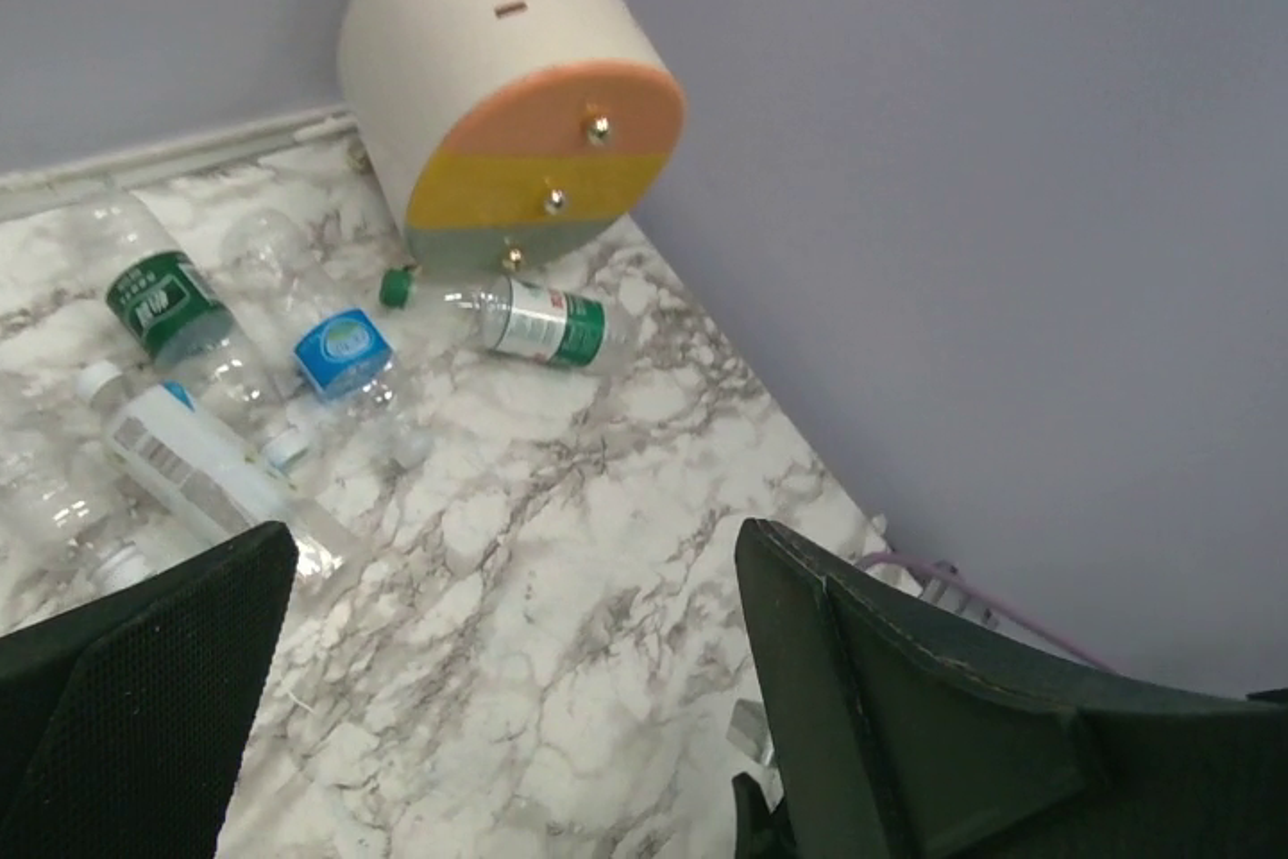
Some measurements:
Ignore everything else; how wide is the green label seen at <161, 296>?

Approx. 60 millimeters

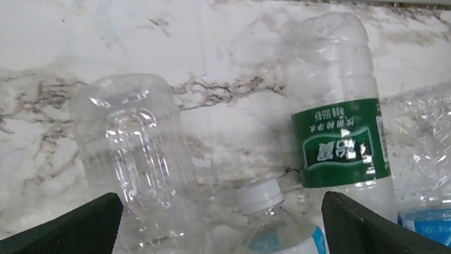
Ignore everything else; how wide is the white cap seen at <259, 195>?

Approx. 18 millimeters

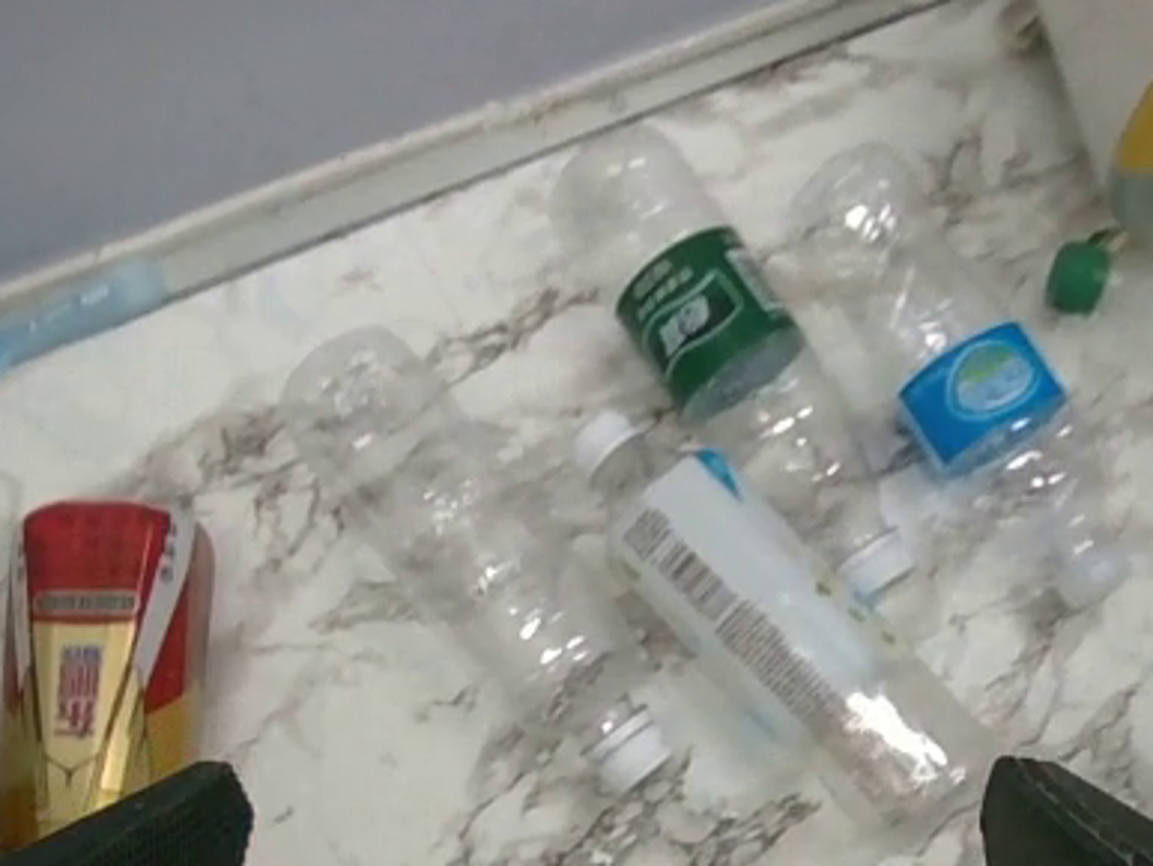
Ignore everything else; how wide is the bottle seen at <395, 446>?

Approx. 56 millimeters

